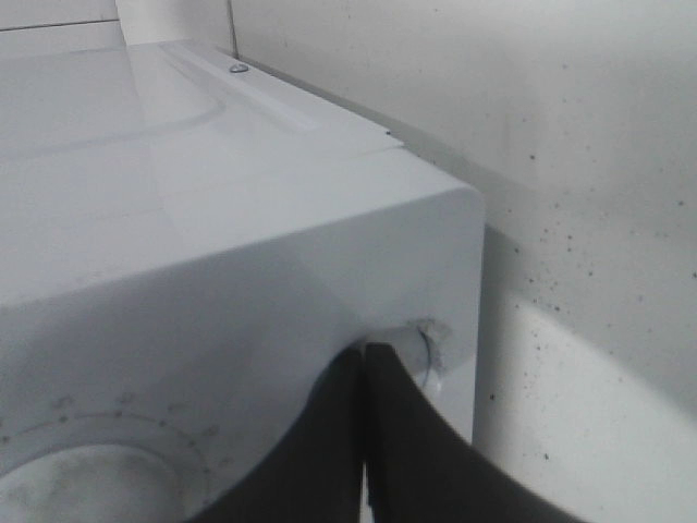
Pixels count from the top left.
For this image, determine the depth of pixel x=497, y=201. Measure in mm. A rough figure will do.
140 mm
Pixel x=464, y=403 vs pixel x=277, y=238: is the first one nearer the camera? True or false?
false
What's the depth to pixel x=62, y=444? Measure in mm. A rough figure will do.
90 mm
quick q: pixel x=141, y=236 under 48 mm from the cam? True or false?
false
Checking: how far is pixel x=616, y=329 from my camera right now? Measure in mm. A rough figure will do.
113 mm
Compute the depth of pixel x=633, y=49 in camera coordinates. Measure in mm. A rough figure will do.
99 mm
